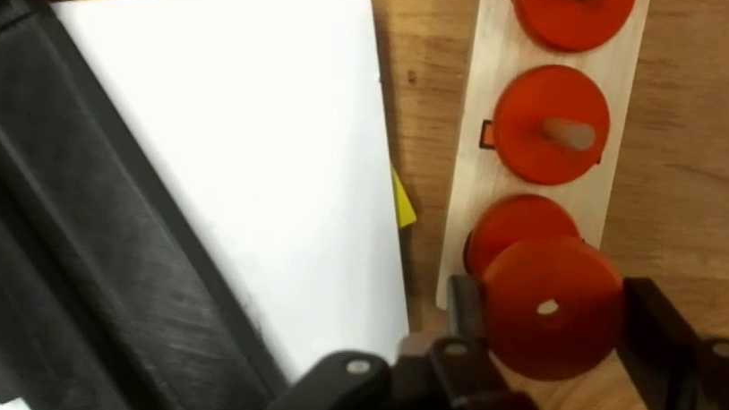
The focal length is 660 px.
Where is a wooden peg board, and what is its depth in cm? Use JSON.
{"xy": [505, 52], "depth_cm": 20.5}
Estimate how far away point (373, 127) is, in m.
0.20
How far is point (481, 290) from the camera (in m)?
0.16
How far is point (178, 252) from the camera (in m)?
0.18
